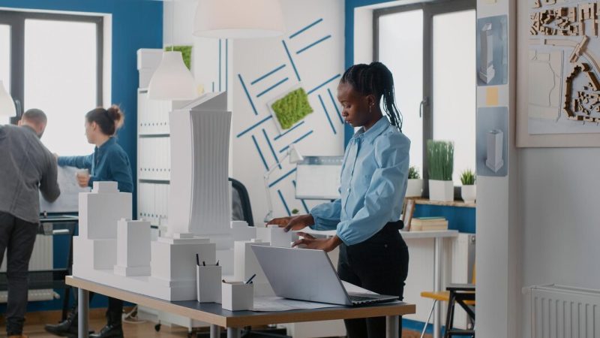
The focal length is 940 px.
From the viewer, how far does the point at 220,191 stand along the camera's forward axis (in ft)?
10.1

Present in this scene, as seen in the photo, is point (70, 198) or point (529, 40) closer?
point (529, 40)

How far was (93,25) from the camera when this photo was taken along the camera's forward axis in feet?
24.4

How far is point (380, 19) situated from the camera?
707 centimetres

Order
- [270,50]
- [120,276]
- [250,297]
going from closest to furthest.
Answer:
[250,297], [120,276], [270,50]

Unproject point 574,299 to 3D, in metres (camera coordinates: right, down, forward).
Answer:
(0.96, 0.45, 3.29)

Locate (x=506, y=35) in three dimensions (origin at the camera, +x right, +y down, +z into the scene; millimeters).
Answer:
(782, -504, 3574)

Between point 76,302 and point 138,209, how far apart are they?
995 millimetres

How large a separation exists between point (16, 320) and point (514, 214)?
3.38 meters

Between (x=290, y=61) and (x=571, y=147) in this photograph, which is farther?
(x=290, y=61)

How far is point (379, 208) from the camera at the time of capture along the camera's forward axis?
2961mm

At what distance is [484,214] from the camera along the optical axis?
3678 mm

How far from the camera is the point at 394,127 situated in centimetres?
313

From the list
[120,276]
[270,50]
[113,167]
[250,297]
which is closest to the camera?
[250,297]

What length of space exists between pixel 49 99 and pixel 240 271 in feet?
15.9

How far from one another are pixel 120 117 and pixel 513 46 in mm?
3092

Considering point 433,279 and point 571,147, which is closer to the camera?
point 571,147

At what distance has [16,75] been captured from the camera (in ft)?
23.4

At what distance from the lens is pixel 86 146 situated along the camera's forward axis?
7.41 m

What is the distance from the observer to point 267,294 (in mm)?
2854

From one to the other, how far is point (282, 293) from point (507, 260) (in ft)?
3.82

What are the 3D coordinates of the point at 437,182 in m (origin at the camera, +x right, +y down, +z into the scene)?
(0.91, 0.09, 6.25)

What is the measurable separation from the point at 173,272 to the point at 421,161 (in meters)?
4.24
